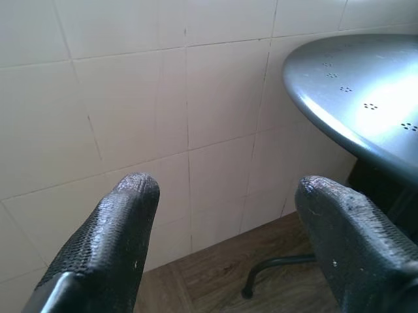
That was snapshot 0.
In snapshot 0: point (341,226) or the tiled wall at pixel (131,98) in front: point (341,226)
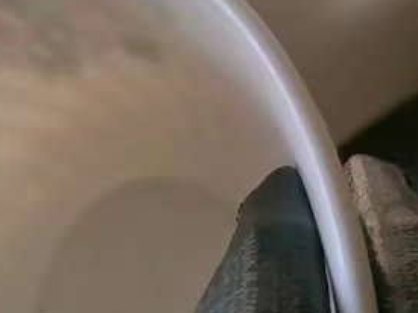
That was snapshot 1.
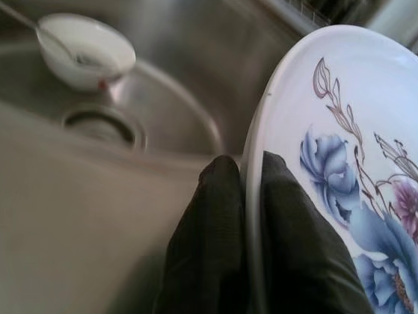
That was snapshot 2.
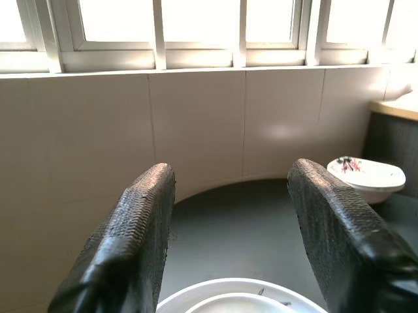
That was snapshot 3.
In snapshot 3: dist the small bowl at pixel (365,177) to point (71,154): 565 millimeters
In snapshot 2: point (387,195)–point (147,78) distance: 379 millimeters
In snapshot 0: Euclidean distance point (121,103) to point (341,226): 459 millimeters
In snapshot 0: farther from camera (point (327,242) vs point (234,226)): point (234,226)
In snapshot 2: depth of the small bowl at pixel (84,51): 409 millimeters
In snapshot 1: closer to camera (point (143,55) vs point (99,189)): point (143,55)
